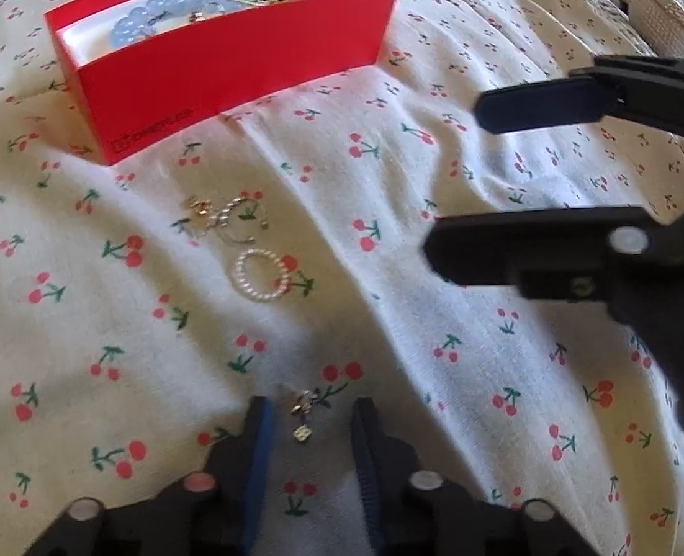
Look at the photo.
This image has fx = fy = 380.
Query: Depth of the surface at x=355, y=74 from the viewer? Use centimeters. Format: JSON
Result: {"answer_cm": 21.1}
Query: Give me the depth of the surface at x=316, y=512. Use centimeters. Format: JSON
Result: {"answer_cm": 10.0}
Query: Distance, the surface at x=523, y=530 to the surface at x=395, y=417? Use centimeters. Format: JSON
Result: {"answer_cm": 6.3}
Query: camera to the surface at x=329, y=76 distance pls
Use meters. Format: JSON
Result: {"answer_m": 0.207}
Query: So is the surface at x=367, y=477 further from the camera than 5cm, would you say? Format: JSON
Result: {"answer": true}
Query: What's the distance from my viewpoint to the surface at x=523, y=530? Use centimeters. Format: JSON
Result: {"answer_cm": 6.0}
